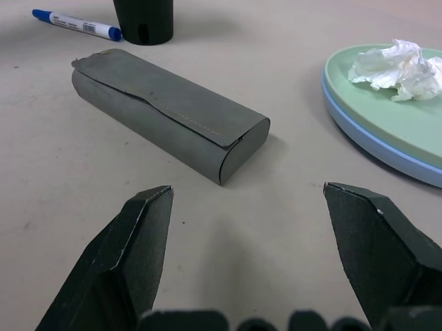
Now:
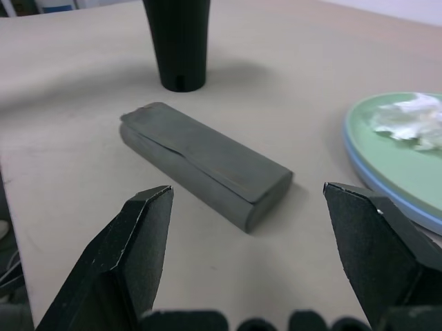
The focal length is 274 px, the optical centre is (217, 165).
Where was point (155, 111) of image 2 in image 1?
[114, 57]
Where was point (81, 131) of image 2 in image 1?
[27, 83]
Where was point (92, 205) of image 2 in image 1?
[40, 161]
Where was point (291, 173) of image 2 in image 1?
[268, 120]
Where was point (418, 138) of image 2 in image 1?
[397, 88]
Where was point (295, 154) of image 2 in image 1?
[271, 105]
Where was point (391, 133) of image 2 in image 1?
[371, 82]
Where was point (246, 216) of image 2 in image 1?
[219, 165]
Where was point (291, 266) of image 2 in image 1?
[269, 217]
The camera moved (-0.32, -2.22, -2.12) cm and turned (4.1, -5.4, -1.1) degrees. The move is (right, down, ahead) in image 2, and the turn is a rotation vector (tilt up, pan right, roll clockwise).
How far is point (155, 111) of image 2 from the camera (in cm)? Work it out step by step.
In image 1: (114, 57)
Lens distortion: small
Corrected for the turn = (114, 57) rotated by (-4.1, 5.4, 1.1) degrees = (146, 80)
Shift in y = 80 - 111 = -31 px
Pixels from centre = 80 - 165 = -85 px
Depth = (focal length * move down - pixels from centre * move ahead) / shift = (274 * (-2.22) - (-85) * (-2.12)) / (-31) = (-608.28 - 180.2) / (-31) = -788.48 / (-31) = 25.4 cm
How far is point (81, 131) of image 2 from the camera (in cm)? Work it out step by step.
In image 1: (27, 83)
Lens distortion: small
Corrected for the turn = (27, 83) rotated by (-4.1, 5.4, 1.1) degrees = (67, 105)
Shift in y = 105 - 131 = -26 px
Pixels from centre = 105 - 165 = -60 px
Depth = (focal length * move down - pixels from centre * move ahead) / shift = (274 * (-2.22) - (-60) * (-2.12)) / (-26) = (-608.28 - 127.2) / (-26) = -735.48 / (-26) = 28.3 cm
